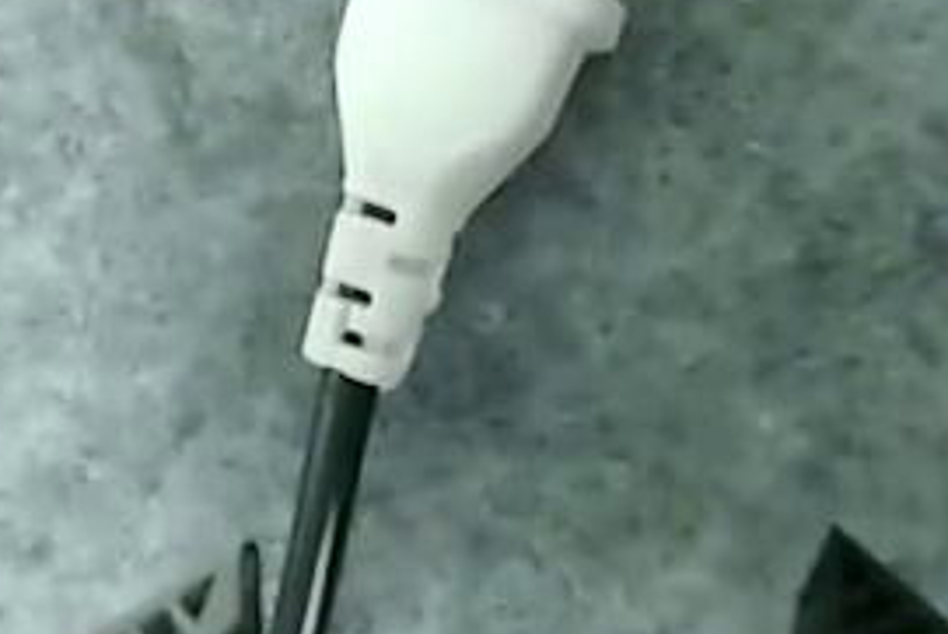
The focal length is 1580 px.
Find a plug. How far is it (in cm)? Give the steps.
Location: (463, 43)
Endpoints: (332, 67), (569, 88)
Span in the image = √((569 − 332)² + (88 − 67)²) = 238 px
True span ≈ 2.0 cm
Distance from the camera = focal length × true span / span in the image = 1580 × 2.0 / 238 = 13.3 cm
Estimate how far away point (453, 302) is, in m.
0.145
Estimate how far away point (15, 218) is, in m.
0.153
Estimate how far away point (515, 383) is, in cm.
14.4
